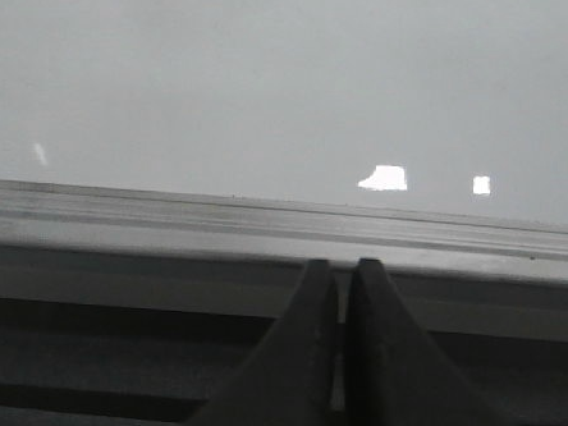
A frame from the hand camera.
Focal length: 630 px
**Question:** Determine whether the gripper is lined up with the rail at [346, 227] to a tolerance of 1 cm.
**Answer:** No

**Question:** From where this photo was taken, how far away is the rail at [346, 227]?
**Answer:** About 19.5 cm

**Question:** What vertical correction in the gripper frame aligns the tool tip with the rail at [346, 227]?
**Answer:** 2.6 cm down

